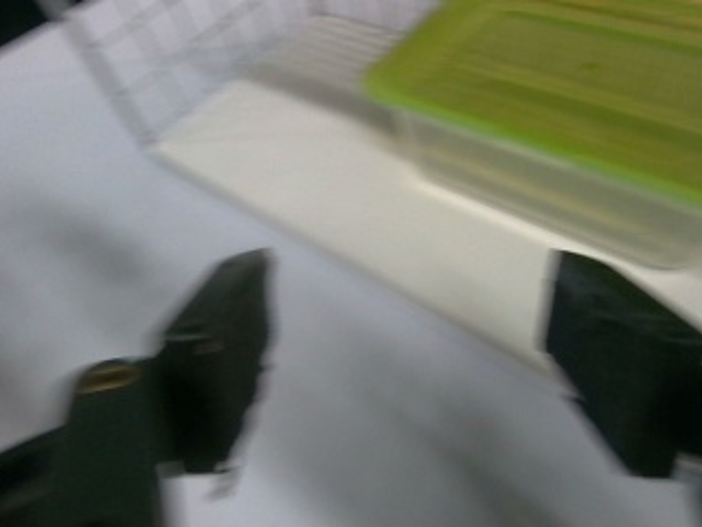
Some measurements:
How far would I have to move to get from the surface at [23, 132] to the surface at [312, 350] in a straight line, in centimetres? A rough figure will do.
I get 27 centimeters.
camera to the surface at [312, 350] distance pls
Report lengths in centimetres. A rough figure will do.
It's roughly 20 centimeters from the lens.
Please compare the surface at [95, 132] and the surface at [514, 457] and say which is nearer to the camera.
Should be the surface at [514, 457].
